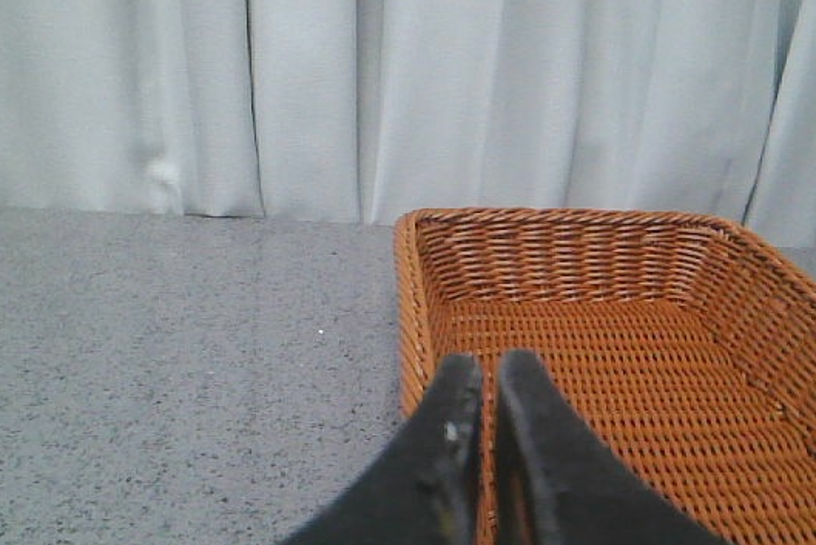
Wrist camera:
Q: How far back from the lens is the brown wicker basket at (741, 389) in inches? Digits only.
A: 16.9
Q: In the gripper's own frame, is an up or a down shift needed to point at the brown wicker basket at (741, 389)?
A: down
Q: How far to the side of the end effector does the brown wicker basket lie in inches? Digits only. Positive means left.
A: -5.8
